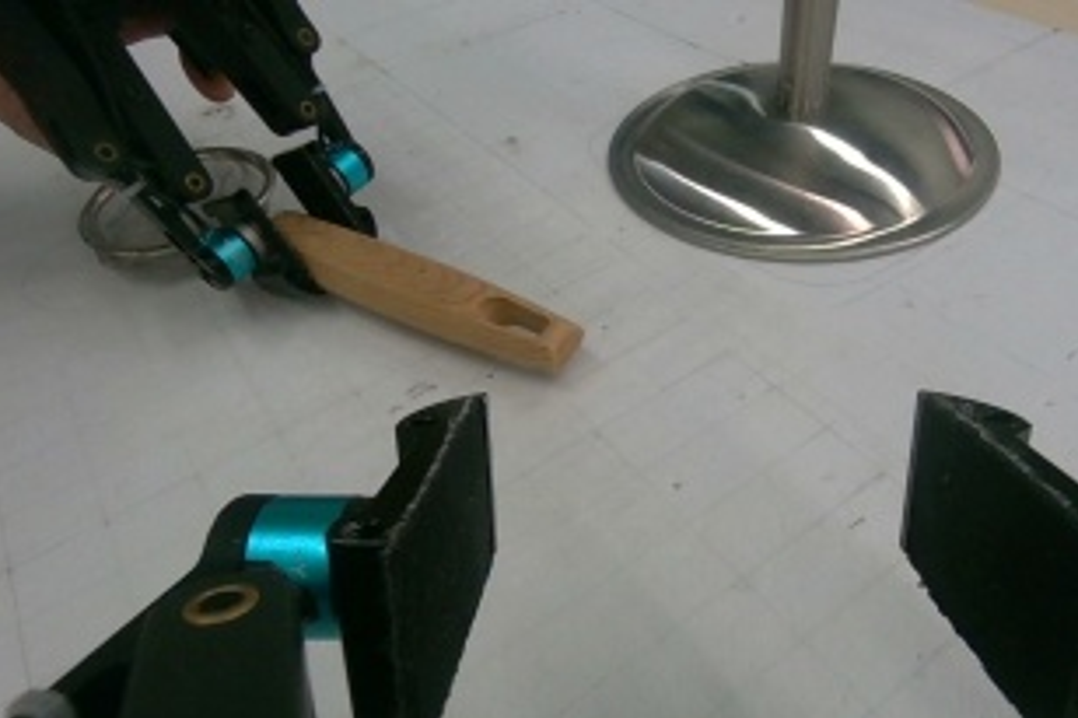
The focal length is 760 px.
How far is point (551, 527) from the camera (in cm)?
18.9
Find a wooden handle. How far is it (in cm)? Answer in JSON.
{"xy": [397, 285], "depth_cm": 23.2}
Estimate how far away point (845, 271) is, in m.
0.246
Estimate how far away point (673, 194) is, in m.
0.278
